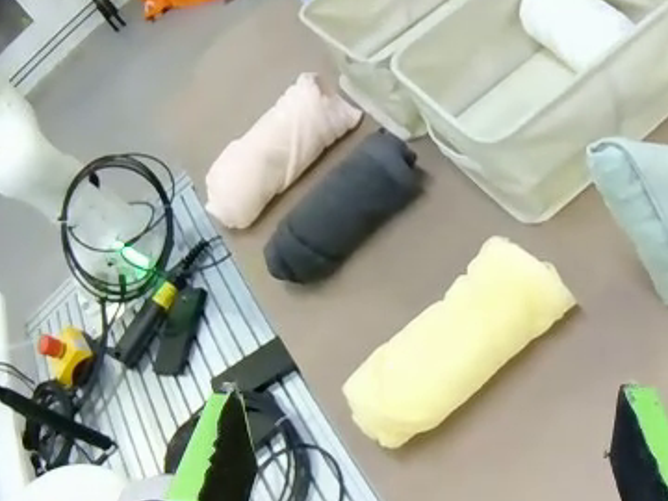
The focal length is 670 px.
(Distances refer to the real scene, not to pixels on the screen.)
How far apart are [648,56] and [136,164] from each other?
0.860m

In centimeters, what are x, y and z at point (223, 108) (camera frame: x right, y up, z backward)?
(-19.1, 23.7, -111.8)

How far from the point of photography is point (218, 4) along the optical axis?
11.231 ft

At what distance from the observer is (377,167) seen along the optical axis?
0.747 m

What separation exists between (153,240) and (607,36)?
33.97 inches

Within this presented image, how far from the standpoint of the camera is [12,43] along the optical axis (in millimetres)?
3891

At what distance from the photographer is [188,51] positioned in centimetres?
327.0

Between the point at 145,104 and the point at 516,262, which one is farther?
the point at 145,104

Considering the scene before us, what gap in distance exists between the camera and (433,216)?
0.757 metres

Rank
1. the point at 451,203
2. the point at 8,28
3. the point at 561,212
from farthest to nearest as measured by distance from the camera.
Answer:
the point at 8,28, the point at 451,203, the point at 561,212

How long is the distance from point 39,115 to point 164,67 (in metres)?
1.146

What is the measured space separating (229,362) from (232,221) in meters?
0.239

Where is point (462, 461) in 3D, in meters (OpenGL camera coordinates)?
(0.113, -0.193, -0.586)

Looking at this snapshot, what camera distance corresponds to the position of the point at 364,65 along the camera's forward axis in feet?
2.548

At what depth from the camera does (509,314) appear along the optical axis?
1.885ft

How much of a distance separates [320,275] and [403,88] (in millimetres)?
241

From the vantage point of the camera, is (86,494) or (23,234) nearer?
(86,494)

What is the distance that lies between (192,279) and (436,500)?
0.687m

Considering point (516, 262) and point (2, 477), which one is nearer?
point (516, 262)

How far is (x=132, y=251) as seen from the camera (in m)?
1.171

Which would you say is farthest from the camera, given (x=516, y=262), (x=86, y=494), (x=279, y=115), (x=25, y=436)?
(x=25, y=436)

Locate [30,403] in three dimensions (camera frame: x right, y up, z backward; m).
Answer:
(-0.401, -0.201, -0.810)

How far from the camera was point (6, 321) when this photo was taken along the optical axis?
1.315 meters
